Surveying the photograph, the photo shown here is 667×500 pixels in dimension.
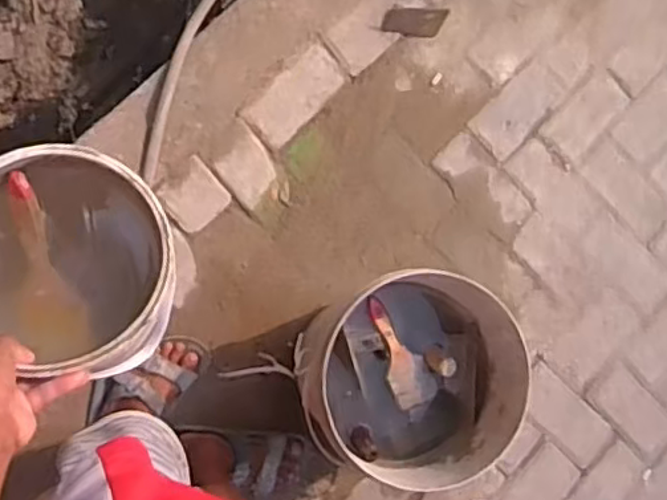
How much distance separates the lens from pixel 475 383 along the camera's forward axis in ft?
3.817

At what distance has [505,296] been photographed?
1.419m

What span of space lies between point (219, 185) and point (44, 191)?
2.206 feet

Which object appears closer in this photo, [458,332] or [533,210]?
[458,332]

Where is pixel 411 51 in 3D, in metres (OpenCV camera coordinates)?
(0.145, -0.370, 1.418)

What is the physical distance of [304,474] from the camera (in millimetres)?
1322

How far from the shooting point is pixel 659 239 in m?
1.464

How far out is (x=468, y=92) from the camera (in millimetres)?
1429

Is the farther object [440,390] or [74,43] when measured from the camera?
[74,43]

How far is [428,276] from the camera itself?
1113 mm

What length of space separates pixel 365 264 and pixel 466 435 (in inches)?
14.67

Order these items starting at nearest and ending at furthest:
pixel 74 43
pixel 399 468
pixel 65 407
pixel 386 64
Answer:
pixel 399 468 < pixel 65 407 < pixel 386 64 < pixel 74 43

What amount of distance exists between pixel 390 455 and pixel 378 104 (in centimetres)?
62.5

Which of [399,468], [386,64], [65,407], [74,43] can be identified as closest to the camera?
[399,468]

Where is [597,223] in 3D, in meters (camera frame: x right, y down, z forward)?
(0.502, -0.050, 1.450)

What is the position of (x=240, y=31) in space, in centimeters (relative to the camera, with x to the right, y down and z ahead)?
(-16.0, -37.6, 131.4)

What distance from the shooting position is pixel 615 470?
142.2 centimetres

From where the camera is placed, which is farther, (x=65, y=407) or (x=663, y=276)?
(x=663, y=276)

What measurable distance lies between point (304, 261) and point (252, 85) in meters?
0.321

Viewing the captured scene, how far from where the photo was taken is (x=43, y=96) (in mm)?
1534

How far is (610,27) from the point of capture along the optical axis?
4.956 ft

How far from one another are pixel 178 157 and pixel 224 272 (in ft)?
0.696

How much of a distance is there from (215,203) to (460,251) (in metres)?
0.457
